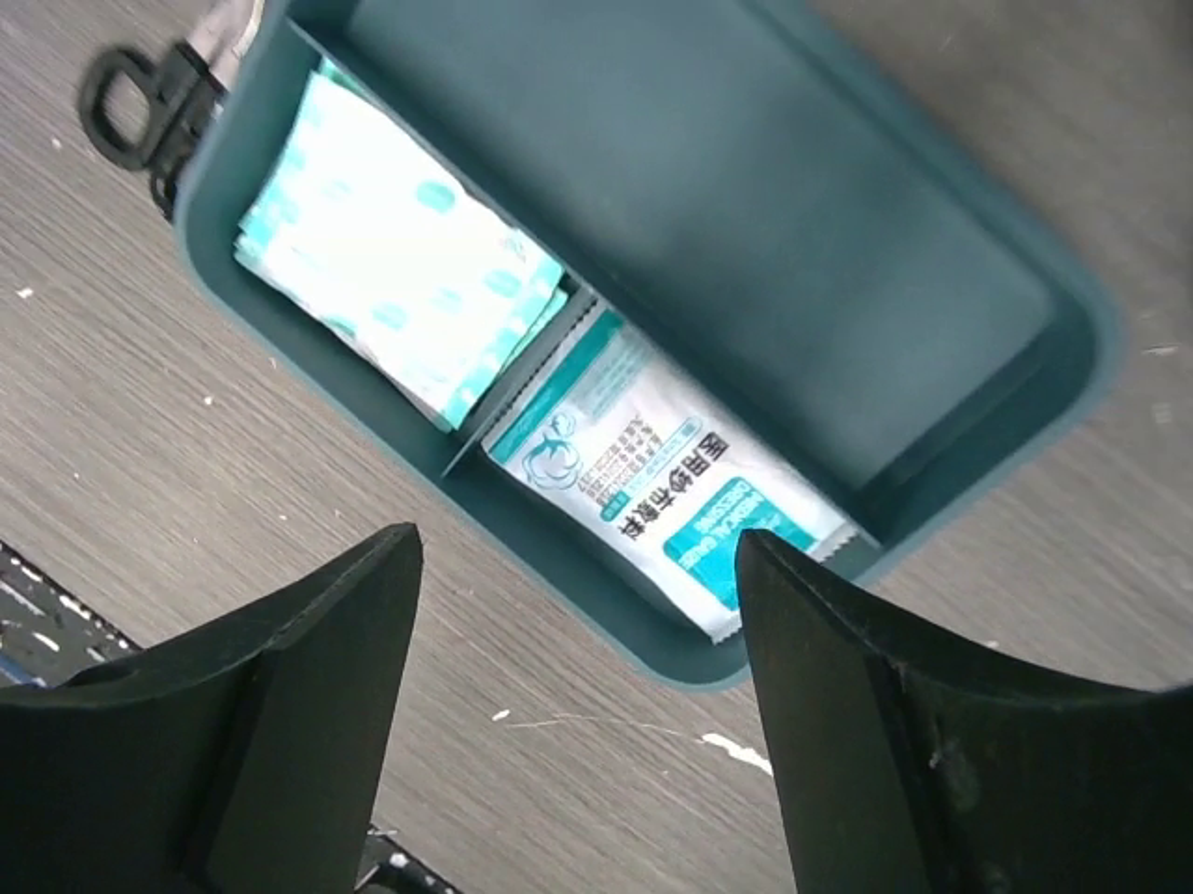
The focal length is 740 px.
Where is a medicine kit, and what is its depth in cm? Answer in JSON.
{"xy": [802, 330], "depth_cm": 20.4}
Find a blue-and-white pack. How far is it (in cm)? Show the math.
Location: (610, 436)
Opposite edges: (614, 548), (729, 413)
Span in the image = √((729 - 614)² + (548 - 413)²) = 177 px
Real span ≈ 5.6 cm
Depth = focal length × real span / span in the image = 740 × 5.6 / 177 = 23.4 cm
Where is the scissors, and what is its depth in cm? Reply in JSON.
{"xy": [183, 84], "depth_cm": 21.8}
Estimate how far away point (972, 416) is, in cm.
20.2
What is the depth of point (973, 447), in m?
0.205
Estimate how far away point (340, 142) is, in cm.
20.4
